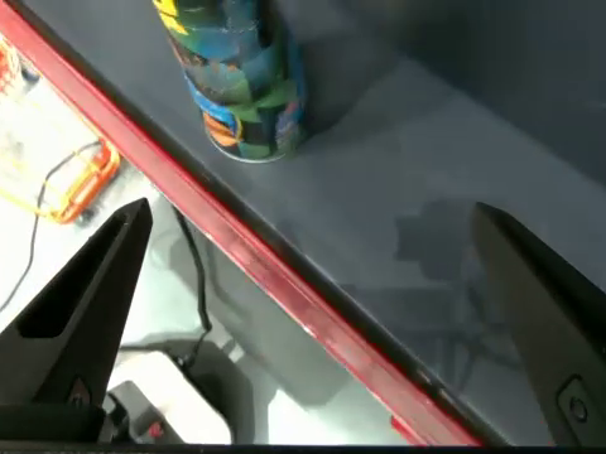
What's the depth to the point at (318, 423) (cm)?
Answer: 101.4 centimeters
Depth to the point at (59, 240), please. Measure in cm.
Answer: 130.1 centimeters
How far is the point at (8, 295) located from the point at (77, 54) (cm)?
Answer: 129.3 centimeters
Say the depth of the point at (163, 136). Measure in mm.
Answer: 270 millimeters
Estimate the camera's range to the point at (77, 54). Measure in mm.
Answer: 286 millimeters
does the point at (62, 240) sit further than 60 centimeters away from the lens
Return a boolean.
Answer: True
